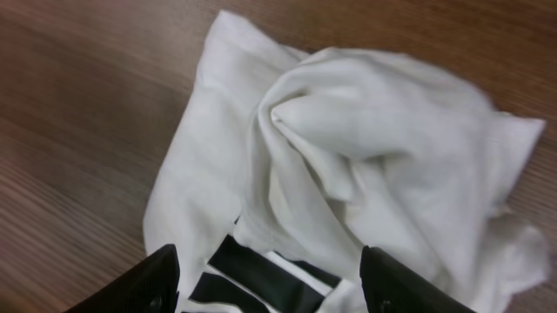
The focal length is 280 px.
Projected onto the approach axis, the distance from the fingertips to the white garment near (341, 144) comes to 57 millimeters.
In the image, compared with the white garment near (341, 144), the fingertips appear lower.
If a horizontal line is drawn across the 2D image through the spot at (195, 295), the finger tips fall above it.
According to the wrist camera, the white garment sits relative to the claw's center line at 18 millimeters up.
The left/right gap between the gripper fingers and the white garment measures 32 millimeters to the right.
